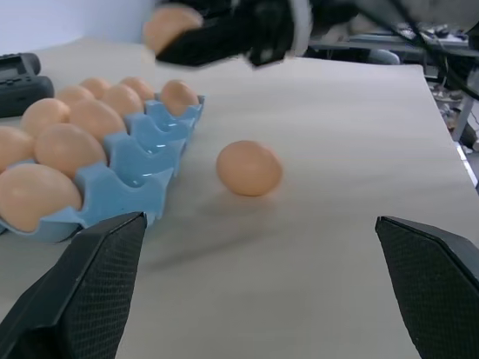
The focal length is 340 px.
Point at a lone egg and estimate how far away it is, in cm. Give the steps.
Pixel: (249, 169)
Edges: (216, 169), (282, 169)
Size in the image = 282 - 216 = 66 px
Physical size ≈ 4.8 cm
Distance from the camera = focal length * physical size / size in the image = 340 * 4.8 / 66 = 24.7 cm
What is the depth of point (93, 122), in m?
0.260
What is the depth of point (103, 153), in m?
0.232
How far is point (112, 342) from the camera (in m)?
0.075
